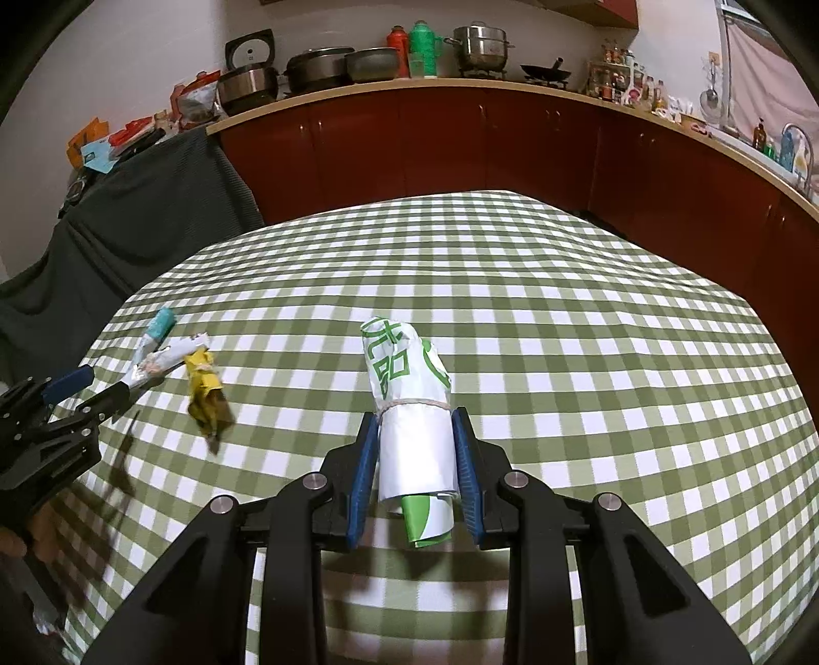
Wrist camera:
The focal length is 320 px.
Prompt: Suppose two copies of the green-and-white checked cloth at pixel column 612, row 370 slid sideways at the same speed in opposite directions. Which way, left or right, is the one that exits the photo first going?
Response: right

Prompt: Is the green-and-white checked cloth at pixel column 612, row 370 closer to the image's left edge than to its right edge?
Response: no

